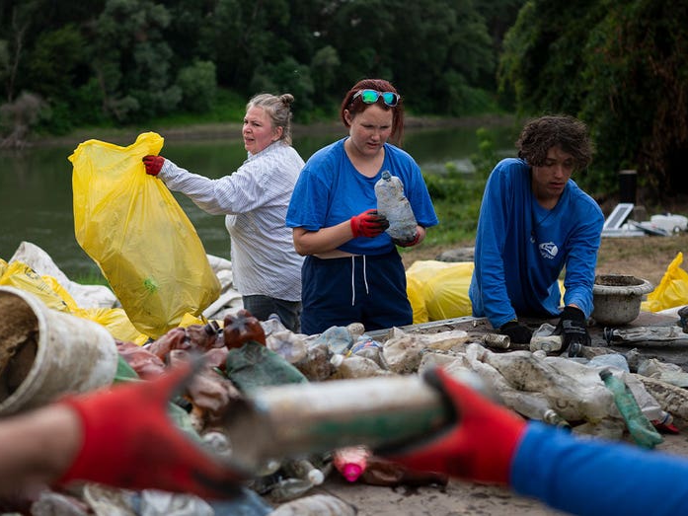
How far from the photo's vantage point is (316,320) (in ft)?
11.0

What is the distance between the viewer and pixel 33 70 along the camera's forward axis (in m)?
31.7

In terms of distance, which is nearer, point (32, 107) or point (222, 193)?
point (222, 193)

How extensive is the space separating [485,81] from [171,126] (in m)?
23.0

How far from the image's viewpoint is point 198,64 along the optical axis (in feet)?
111

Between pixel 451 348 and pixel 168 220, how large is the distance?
1.56m

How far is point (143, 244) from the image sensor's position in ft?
12.6

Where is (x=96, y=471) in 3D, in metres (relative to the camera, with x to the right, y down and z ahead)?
(-0.32, 0.27, 1.07)

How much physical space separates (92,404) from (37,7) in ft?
119

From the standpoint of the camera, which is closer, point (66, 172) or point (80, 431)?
point (80, 431)

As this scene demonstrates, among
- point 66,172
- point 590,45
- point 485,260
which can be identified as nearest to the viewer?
point 485,260

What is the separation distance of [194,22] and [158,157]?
34634mm

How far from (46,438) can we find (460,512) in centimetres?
127

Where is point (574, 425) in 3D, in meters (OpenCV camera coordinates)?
(0.69, 0.50, 2.51)

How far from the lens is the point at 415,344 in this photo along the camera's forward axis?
2.81 m

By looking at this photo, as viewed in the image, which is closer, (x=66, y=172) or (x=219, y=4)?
(x=66, y=172)

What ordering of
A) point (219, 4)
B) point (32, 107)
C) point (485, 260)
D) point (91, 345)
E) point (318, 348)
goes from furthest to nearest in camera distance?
point (219, 4)
point (32, 107)
point (485, 260)
point (318, 348)
point (91, 345)

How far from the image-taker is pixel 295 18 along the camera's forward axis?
41.4 m

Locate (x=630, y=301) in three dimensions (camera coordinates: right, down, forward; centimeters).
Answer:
(122, 19, 361)

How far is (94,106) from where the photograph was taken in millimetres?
32126

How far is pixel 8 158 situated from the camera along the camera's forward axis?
25.2 meters

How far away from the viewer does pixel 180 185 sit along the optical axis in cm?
383

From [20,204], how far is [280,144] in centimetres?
1381
